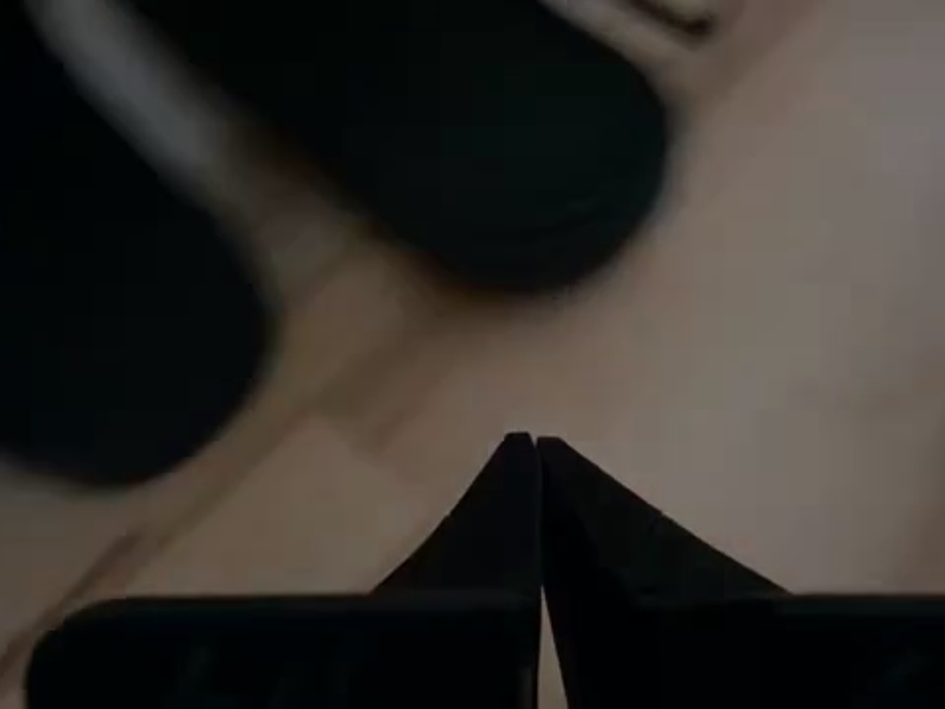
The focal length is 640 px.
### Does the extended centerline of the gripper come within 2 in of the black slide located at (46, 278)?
No.

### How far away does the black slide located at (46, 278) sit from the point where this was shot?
Roughly 6.3 in.

